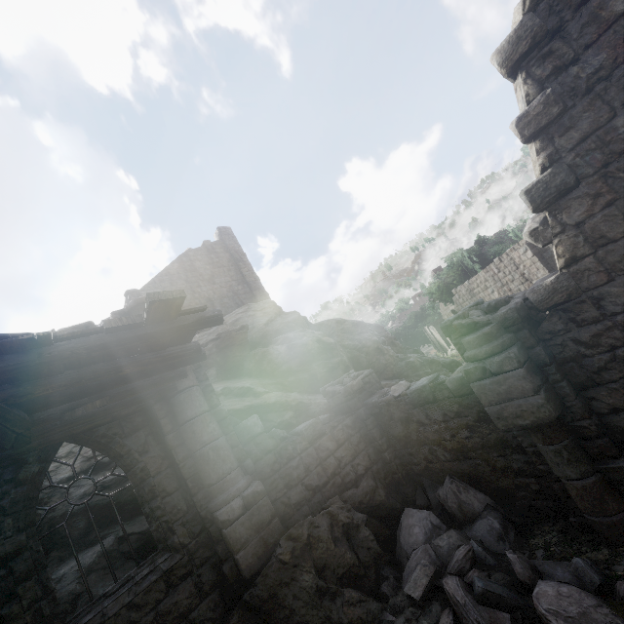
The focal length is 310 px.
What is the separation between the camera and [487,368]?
5.45 metres

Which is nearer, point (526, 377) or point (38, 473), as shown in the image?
point (526, 377)

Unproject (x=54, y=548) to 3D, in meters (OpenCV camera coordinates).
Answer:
(-5.58, 5.12, 6.75)

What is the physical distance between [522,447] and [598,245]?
399cm

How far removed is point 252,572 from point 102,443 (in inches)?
147

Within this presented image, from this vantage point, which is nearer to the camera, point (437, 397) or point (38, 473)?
point (38, 473)

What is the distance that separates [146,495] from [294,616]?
3.42 meters

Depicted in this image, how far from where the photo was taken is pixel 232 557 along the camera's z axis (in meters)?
5.92

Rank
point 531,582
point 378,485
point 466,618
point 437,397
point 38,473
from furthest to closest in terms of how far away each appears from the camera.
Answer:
point 378,485, point 437,397, point 38,473, point 531,582, point 466,618

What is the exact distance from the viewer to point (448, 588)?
4629 millimetres

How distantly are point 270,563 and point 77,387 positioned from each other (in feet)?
14.6

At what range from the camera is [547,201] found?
4785 millimetres

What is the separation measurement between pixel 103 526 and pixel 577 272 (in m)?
11.0

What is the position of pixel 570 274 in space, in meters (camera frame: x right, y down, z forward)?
(4.06, -0.59, 4.90)

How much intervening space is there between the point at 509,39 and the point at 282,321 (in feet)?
49.6

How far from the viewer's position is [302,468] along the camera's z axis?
25.3 feet

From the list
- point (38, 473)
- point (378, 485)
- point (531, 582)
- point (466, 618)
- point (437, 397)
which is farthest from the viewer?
point (378, 485)

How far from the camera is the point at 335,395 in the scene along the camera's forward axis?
31.7 ft

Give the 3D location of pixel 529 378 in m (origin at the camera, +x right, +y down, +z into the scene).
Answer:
(3.50, 1.07, 5.01)

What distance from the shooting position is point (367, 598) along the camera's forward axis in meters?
5.30

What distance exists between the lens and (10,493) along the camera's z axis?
5156 mm

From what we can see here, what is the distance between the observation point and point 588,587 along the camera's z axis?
14.5 feet

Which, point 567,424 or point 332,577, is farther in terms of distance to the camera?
point 332,577
